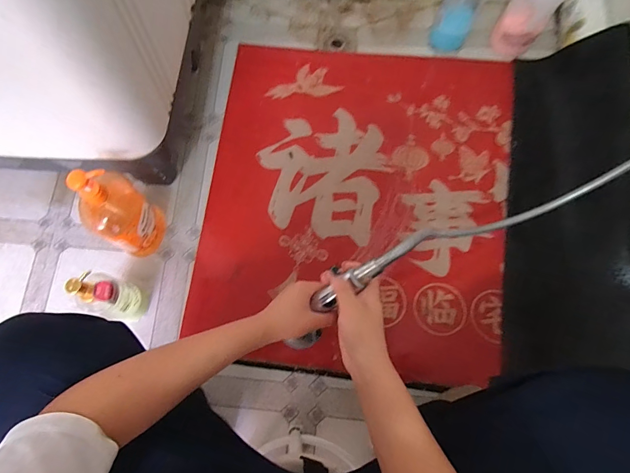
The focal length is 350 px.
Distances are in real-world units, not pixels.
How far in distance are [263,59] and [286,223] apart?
469 millimetres

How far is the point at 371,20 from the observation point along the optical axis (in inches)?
39.32

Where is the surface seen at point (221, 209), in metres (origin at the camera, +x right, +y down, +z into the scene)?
(-0.220, -0.061, 0.793)

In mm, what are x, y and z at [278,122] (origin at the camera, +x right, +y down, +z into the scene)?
(-94, -283, 881)

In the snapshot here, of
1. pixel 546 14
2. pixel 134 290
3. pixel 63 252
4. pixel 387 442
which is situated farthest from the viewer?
pixel 546 14

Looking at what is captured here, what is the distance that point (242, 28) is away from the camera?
96.9cm

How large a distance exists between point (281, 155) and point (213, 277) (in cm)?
33.3

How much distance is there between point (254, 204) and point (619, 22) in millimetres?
897

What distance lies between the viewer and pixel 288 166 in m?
0.840

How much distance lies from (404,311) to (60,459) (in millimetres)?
644

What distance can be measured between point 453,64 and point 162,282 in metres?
0.890

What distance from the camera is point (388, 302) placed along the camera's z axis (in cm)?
74.5

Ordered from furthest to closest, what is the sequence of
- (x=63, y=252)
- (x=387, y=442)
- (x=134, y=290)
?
1. (x=63, y=252)
2. (x=134, y=290)
3. (x=387, y=442)

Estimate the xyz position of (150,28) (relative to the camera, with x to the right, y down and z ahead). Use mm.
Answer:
(-260, -324, 541)

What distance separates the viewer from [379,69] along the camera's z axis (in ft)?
3.123

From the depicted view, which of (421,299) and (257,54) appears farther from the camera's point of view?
(257,54)

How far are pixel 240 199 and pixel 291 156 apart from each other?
16.3 cm

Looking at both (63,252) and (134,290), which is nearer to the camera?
(134,290)

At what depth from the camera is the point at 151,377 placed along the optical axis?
0.313 meters

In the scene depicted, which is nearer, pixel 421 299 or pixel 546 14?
pixel 421 299

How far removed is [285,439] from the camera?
23.89 inches

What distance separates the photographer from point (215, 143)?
85.0 cm

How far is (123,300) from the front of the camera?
2.010 feet
